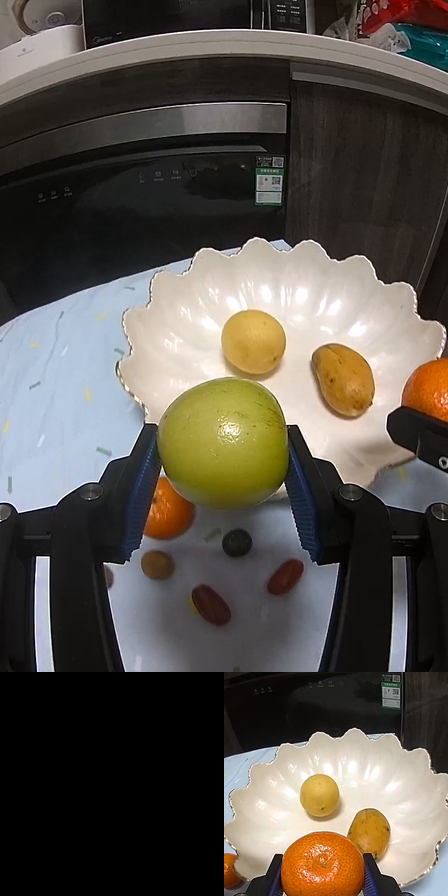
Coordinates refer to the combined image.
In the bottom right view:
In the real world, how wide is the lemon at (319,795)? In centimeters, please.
5.2 cm
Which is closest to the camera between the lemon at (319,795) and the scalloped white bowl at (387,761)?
the lemon
